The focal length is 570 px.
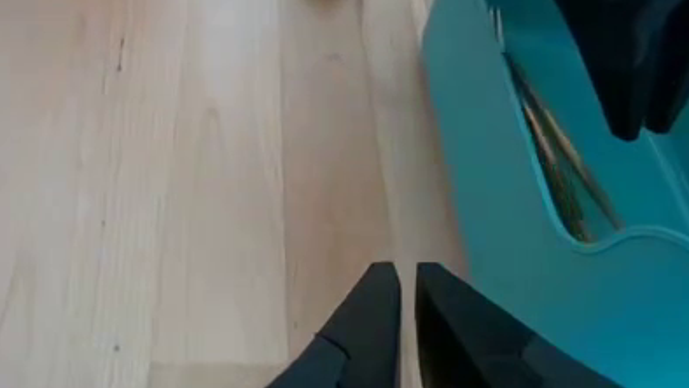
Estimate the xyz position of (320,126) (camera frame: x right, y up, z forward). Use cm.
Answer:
(-1.1, 3.2, 27.4)

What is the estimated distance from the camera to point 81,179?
0.715 ft

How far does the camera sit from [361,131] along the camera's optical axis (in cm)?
28.0

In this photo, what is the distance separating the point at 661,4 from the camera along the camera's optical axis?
210 millimetres

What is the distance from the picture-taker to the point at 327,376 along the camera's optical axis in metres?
0.064

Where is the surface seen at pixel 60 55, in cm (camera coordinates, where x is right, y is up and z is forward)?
(-12.5, 6.1, 24.9)

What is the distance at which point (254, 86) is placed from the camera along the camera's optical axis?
0.275 metres

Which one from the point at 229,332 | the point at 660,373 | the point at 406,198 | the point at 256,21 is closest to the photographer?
the point at 660,373

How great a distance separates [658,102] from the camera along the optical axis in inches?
9.89

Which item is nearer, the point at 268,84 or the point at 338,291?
the point at 338,291

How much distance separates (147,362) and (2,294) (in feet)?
0.172

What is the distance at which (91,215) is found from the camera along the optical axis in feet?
0.693

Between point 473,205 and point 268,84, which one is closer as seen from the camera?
point 473,205

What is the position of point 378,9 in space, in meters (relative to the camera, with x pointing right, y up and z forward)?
(0.020, 0.111, 0.344)

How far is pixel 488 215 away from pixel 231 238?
0.103 meters

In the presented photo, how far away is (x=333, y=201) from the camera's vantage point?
25.0 cm

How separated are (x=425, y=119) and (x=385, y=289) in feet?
0.716

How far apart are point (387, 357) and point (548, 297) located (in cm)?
13.2

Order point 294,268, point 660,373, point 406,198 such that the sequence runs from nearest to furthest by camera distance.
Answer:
point 660,373
point 294,268
point 406,198

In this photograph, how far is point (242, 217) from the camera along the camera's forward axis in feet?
0.758

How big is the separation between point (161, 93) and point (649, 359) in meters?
0.213

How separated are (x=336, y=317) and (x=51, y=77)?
0.211m

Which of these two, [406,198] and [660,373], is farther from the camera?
[406,198]
